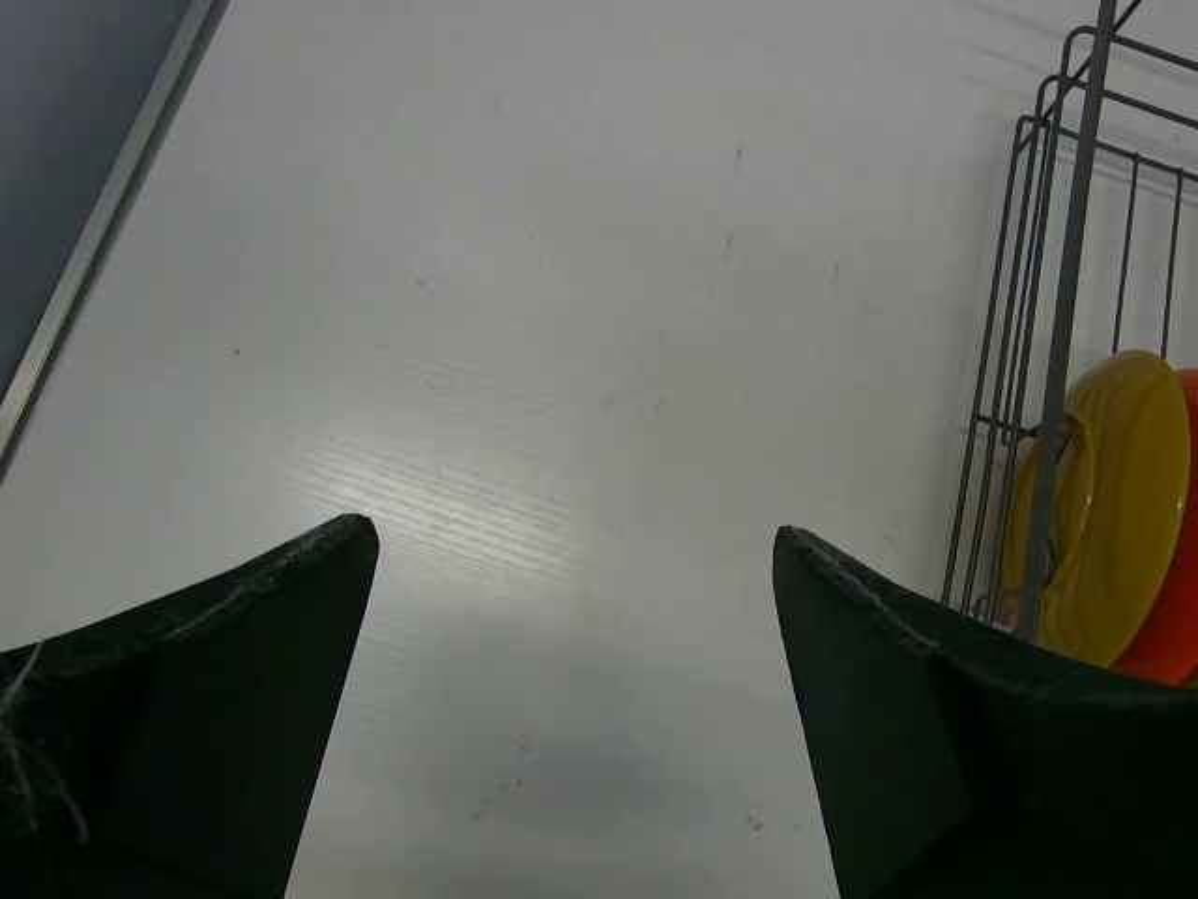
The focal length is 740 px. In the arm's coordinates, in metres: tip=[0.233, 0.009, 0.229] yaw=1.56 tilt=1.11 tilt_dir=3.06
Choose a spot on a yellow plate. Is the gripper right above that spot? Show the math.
Yellow plate: pixel (1125, 463)
Where the gripper would land: (523, 587)
Offset right in the picture ≈ 0.221 m
Offset up in the picture ≈ 0.042 m
Picture right, in the arm's axes = (cos(yaw), sin(yaw)) = (cos(1.56), sin(1.56)) = (0.011, 1.000)
Picture up, in the arm's axes = (-sin(yaw), cos(yaw)) = (-1.000, 0.011)
Move = offset right × picture right + offset up × picture up = 0.221 × (0.011, 1.000) + 0.042 × (-1.000, 0.011) = (-0.040, 0.221) m
Goal = tip + move = (0.233, 0.009) + (-0.040, 0.221) = (0.193, 0.230) m
Length of the move = √((-0.040)² + 0.221²) = 0.225 m
Lined up (within 0.02 m)? 0.225 ≥ 0.02, so no
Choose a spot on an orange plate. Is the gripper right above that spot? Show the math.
Orange plate: pixel (1163, 654)
Where the gripper would land: (523, 587)
Offset right in the picture ≈ 0.233 m
Offset up in the picture ≈ -0.028 m
Picture right, in the arm's axes = (cos(yaw), sin(yaw)) = (cos(1.56), sin(1.56)) = (0.011, 1.000)
Picture up, in the arm's axes = (-sin(yaw), cos(yaw)) = (-1.000, 0.011)
Move = offset right × picture right + offset up × picture up = 0.233 × (0.011, 1.000) + (-0.028) × (-1.000, 0.011) = (0.031, 0.233) m
Goal = tip + move = (0.233, 0.009) + (0.031, 0.233) = (0.264, 0.242) m
Length of the move = √(0.031² + 0.233²) = 0.235 m
Lined up (within 0.02 m)? 0.235 ≥ 0.02, so no
